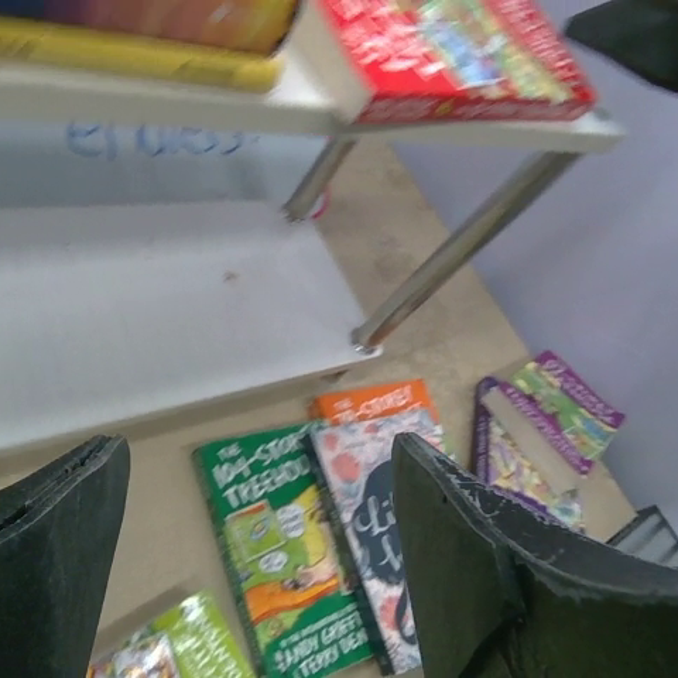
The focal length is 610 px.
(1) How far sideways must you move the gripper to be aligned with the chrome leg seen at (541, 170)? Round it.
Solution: Right by 0.17 meters
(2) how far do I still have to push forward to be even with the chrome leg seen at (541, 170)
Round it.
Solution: 0.27 meters
